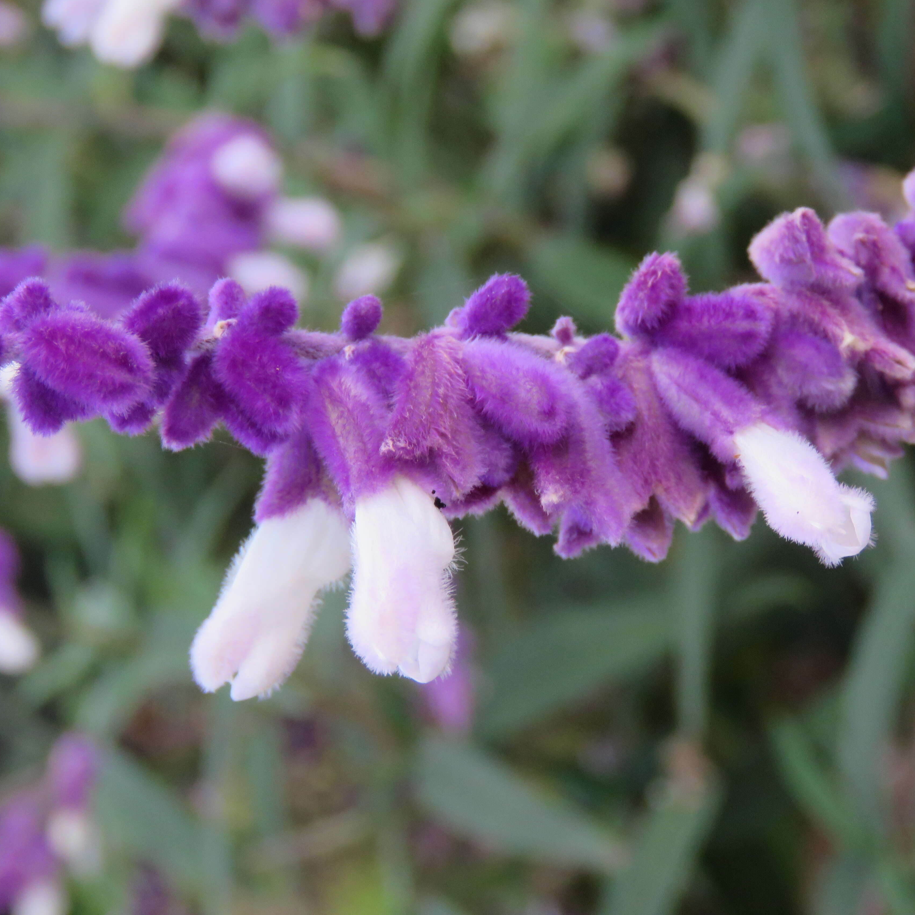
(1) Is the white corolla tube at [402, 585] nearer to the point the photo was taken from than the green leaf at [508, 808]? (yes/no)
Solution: Yes
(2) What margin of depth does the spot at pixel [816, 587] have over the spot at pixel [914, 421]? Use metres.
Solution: 0.078
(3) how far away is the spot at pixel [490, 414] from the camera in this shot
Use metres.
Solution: 0.094
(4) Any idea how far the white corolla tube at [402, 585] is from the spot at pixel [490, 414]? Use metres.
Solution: 0.012
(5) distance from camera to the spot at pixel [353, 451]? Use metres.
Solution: 0.094
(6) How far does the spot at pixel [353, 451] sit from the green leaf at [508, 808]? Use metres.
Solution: 0.080
